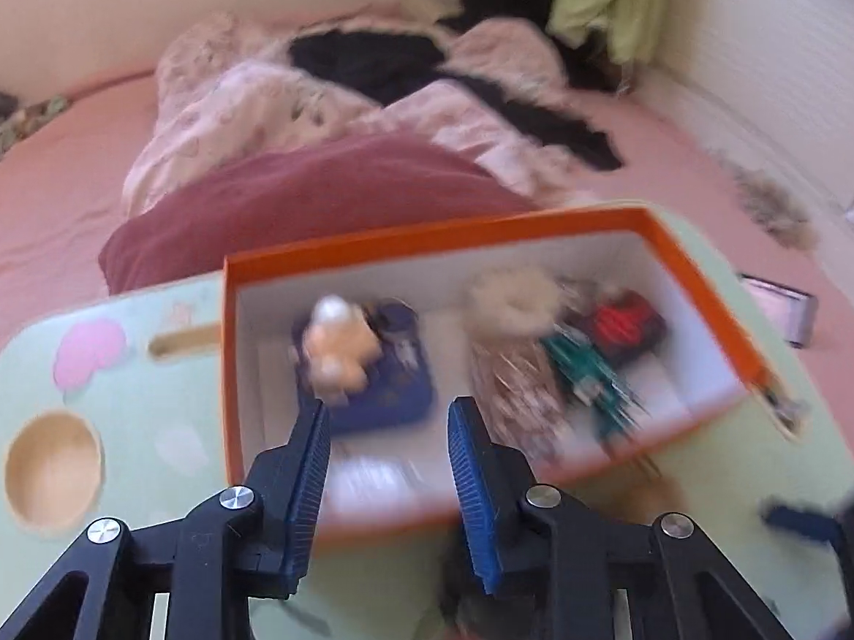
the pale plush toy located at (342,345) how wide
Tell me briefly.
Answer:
To grasp the pale plush toy located at (342,345), the gripper must open about 1.3 in.
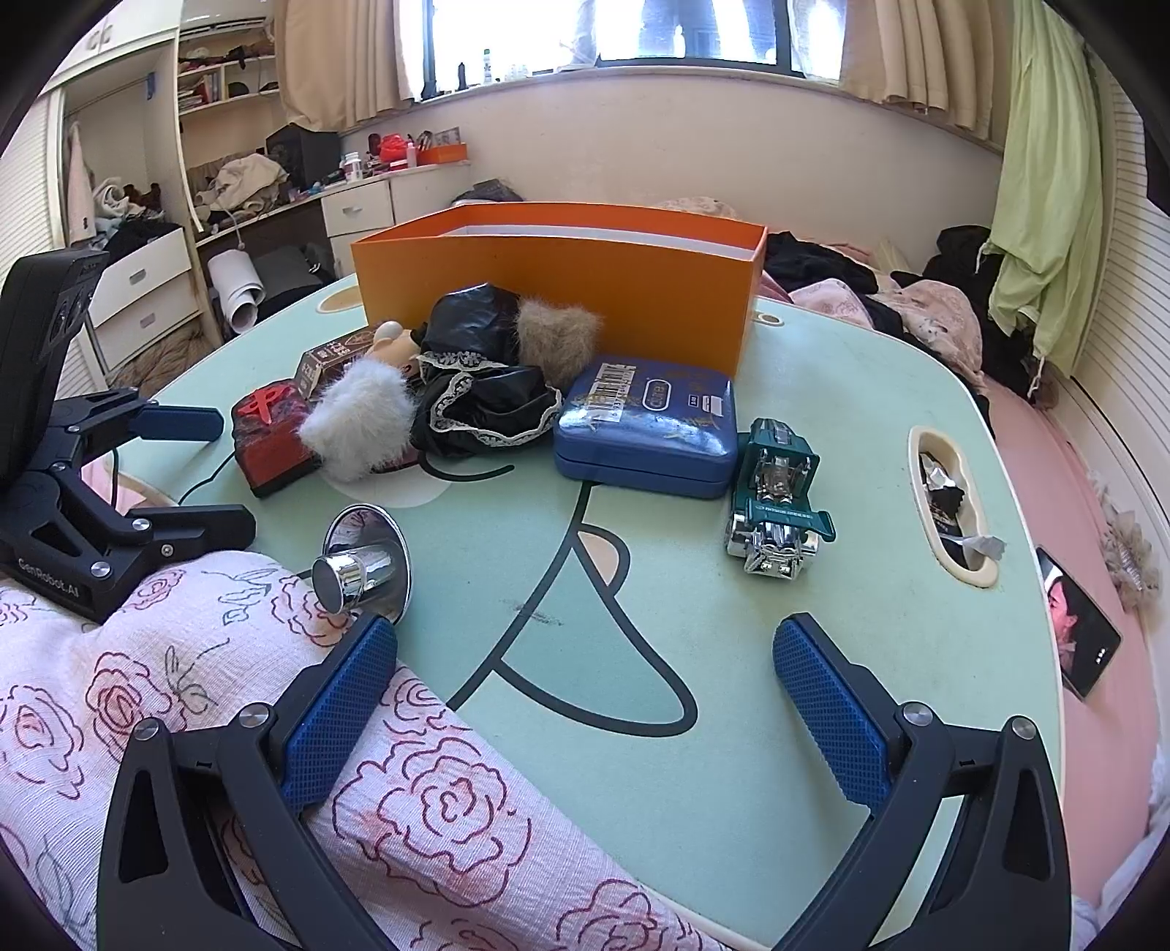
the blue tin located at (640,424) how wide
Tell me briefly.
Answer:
To grasp the blue tin located at (640,424), the gripper must open about 2.5 in.
